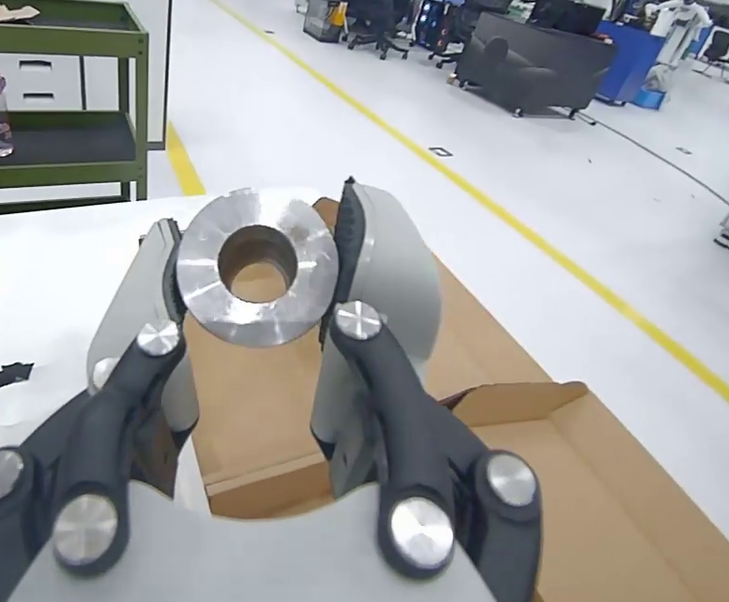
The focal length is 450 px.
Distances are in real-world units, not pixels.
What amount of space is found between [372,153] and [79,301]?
2145 millimetres

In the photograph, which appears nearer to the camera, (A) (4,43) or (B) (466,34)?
(A) (4,43)

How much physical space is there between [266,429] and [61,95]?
203.2 centimetres

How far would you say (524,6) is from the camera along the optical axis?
12.569 feet

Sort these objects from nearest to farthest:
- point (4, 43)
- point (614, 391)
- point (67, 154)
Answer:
1. point (4, 43)
2. point (67, 154)
3. point (614, 391)

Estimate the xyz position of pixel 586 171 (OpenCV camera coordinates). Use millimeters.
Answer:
(1403, -824, 3045)

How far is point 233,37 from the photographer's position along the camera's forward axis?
142.35 inches

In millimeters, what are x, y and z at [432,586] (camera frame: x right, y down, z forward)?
(8, 35, 62)

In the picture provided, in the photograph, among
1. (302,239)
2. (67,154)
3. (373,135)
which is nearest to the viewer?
(302,239)

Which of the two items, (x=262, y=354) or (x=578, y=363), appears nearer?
(x=262, y=354)

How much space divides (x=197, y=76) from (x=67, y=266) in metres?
2.74

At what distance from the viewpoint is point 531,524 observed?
7.6 cm

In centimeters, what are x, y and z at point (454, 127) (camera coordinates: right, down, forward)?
(60.3, -117.5, 308.2)

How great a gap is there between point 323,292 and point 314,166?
7.220 ft

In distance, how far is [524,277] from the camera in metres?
1.91

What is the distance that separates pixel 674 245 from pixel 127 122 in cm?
267.1

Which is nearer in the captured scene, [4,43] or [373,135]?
[4,43]

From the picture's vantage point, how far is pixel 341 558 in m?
0.06

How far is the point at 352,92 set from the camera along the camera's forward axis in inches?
124.71

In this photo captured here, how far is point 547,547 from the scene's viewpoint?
0.42 meters

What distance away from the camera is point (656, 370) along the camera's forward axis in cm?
171.1

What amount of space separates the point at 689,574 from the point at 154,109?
7.337 ft

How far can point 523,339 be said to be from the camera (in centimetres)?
162.7
